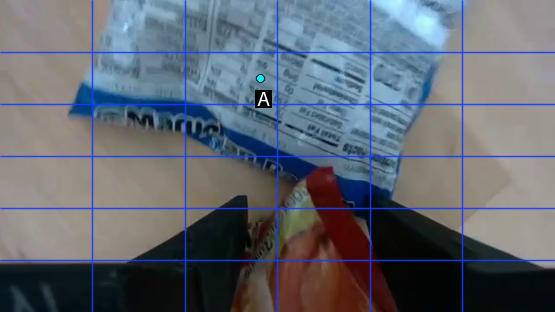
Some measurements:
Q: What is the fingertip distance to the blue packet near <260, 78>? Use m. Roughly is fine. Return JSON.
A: {"value_m": 0.05}
